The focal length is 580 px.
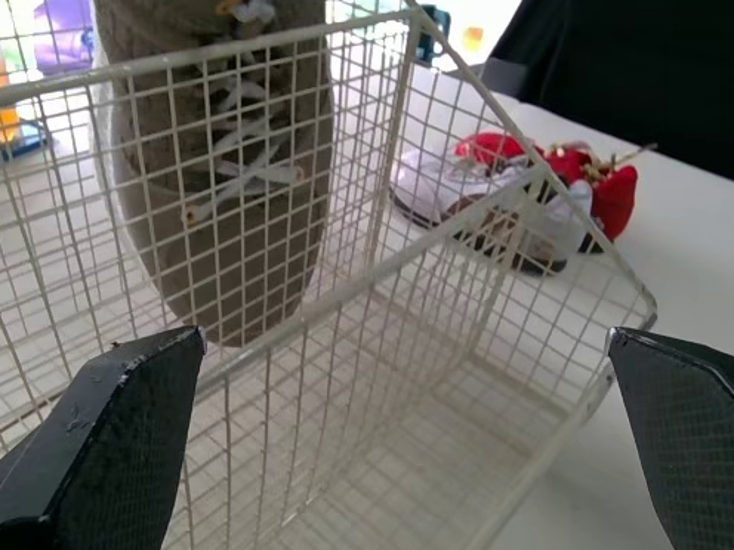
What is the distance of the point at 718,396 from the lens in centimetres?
7.2

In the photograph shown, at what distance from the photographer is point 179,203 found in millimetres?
213

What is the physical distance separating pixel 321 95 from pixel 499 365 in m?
0.197

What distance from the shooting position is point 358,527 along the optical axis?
0.839 feet

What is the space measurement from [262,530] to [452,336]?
0.163 metres

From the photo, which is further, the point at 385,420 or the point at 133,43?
the point at 385,420

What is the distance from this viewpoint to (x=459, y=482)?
282 millimetres

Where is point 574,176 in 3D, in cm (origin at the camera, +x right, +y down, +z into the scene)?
(15.7, -7.4, 45.0)

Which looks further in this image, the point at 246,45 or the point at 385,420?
the point at 385,420

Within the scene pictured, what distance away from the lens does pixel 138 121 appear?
189 millimetres

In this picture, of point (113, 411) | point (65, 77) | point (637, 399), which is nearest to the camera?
point (113, 411)

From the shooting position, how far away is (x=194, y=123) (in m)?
0.196

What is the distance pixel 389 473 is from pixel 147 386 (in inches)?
8.88

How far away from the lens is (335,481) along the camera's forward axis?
0.273 m

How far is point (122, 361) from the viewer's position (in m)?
0.075

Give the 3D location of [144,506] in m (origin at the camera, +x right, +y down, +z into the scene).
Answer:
(-0.028, 0.029, 0.071)

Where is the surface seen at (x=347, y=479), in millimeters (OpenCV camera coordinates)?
(-10, 98, 274)

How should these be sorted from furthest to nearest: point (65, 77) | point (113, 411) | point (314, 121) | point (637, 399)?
1. point (314, 121)
2. point (65, 77)
3. point (637, 399)
4. point (113, 411)

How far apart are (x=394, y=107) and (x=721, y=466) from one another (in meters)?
0.219

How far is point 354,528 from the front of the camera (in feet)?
0.836

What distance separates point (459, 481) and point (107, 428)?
24.6 centimetres

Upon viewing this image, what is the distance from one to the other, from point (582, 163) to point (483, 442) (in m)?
0.267

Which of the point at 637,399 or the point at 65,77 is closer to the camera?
the point at 637,399
